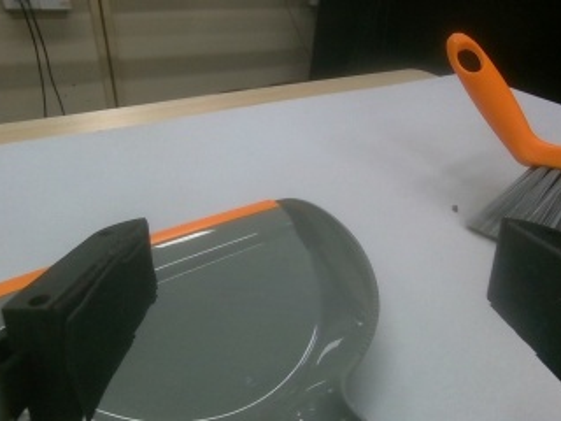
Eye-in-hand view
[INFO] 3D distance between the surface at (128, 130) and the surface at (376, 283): 26.7 centimetres
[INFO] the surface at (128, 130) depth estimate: 35.5 centimetres
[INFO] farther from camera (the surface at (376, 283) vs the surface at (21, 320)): the surface at (376, 283)
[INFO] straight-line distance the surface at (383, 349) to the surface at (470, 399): 4.3 centimetres
